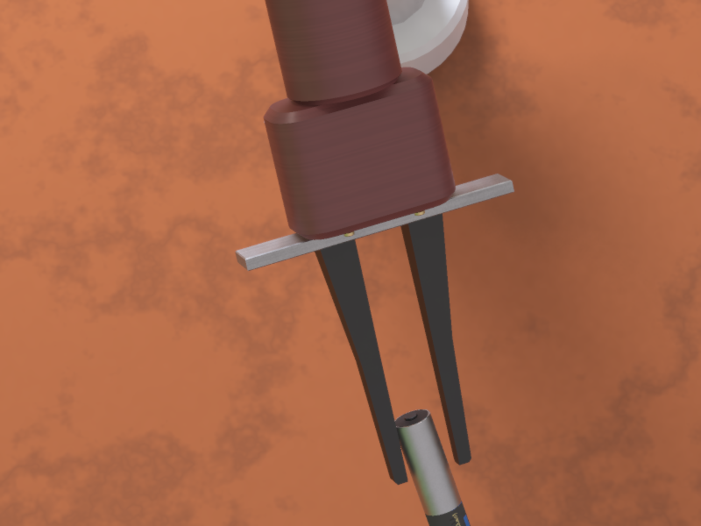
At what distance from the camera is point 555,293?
1.584 meters

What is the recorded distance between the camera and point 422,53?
161.3 cm

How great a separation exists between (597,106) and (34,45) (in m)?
0.344

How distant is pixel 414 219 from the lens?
4.023 ft

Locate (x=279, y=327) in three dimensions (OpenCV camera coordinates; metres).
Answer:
(-0.041, 0.037, 1.578)

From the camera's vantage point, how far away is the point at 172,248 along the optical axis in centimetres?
159.9

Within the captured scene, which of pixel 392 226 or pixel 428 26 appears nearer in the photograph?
pixel 392 226

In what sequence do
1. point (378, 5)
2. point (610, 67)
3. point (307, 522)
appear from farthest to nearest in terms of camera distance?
1. point (610, 67)
2. point (307, 522)
3. point (378, 5)

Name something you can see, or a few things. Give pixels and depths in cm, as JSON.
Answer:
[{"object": "battery", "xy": [430, 469], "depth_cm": 125.4}]

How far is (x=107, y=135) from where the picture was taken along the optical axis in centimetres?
163.0

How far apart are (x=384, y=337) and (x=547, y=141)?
6.28 inches

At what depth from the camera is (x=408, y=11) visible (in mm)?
1612

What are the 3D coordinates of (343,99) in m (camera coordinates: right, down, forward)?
(-0.003, -0.072, 1.190)

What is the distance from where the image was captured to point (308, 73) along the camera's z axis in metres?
1.189

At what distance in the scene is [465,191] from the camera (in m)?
1.235

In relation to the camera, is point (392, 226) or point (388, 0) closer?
point (392, 226)

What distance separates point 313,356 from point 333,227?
0.373m

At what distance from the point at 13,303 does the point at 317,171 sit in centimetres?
43.5
